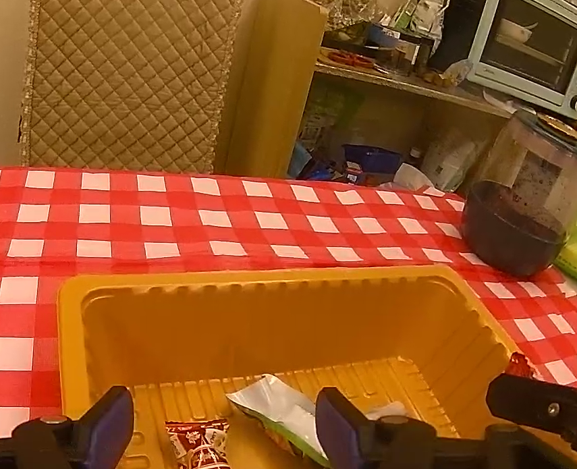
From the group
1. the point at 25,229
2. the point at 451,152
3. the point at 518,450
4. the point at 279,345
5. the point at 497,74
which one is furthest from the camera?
the point at 451,152

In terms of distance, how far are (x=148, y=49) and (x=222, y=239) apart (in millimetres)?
689

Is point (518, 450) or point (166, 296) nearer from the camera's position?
point (518, 450)

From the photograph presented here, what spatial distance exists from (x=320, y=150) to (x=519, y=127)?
0.880 metres

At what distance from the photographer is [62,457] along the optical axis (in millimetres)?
77

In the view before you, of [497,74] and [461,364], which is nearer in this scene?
[461,364]

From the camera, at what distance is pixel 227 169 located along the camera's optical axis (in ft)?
4.412

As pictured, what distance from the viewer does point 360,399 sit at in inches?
12.69

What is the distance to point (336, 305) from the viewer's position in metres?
0.324

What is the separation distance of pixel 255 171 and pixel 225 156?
8.74 inches

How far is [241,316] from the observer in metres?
0.297

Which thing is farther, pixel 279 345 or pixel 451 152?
pixel 451 152

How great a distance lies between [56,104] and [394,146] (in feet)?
3.138

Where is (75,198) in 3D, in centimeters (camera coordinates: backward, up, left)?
(-43.3, 3.5, 19.5)

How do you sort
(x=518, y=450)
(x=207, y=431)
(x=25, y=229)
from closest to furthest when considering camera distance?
(x=518, y=450)
(x=207, y=431)
(x=25, y=229)

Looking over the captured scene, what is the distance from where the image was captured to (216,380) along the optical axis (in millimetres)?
304

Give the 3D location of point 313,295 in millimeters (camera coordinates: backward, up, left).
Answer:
(-313, -38, -16)

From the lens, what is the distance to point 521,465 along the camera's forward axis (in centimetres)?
8.2

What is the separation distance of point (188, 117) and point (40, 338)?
32.89 inches

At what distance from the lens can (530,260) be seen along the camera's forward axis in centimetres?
50.2

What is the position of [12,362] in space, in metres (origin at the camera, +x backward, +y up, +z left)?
(-0.267, -0.077, 0.167)

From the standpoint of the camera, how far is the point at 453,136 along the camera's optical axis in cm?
133.5

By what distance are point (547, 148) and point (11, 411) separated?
511 mm
